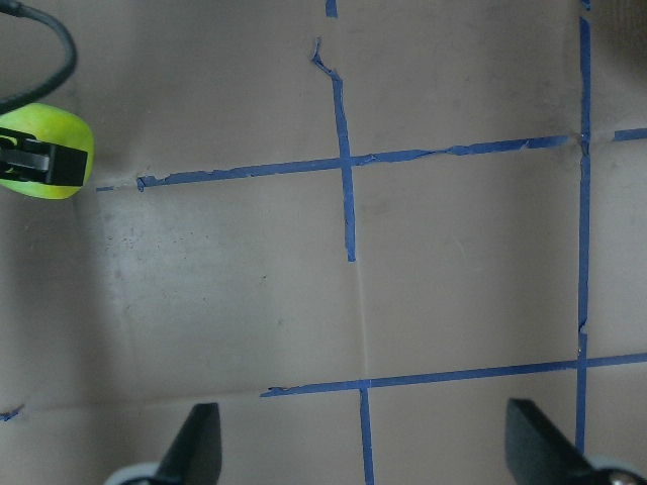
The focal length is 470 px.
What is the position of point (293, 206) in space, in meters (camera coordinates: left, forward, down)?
(0.036, 0.470, -0.033)

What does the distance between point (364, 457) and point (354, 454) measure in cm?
1.2

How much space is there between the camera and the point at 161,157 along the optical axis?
45.9 centimetres

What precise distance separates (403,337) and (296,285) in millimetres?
128

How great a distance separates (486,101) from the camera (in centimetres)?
45.2

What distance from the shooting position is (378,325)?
0.496 meters

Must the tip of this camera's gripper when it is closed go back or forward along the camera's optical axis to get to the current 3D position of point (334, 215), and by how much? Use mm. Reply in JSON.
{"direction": "forward", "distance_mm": 313}

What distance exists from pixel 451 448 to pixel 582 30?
0.453 meters

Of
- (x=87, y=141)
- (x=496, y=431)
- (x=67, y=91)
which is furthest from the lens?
(x=496, y=431)

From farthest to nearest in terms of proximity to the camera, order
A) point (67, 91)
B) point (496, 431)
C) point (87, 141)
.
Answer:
1. point (496, 431)
2. point (67, 91)
3. point (87, 141)

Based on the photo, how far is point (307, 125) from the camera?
455mm

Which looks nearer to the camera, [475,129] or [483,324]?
[475,129]

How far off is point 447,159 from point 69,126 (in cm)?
34.3

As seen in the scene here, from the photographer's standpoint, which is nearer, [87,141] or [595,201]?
[87,141]

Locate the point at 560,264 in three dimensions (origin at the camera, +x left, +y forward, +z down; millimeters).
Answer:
(-240, 485, 26)

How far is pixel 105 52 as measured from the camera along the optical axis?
0.439 m

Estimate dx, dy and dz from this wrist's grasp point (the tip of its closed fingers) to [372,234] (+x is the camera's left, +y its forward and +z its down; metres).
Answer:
(-0.033, 0.317, -0.064)

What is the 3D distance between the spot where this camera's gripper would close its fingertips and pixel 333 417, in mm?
383

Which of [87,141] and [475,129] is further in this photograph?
[475,129]

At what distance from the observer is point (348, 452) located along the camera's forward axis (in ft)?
1.724

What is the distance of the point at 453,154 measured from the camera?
0.461 meters

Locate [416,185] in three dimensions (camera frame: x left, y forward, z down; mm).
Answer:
(-86, 467, -54)

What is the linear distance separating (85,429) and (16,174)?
332 mm

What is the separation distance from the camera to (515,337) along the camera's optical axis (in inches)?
19.68

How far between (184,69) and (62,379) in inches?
13.95

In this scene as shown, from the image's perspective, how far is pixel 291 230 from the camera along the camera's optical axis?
475mm

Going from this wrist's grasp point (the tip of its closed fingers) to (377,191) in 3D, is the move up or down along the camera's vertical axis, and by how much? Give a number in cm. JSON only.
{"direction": "up", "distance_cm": 10.8}
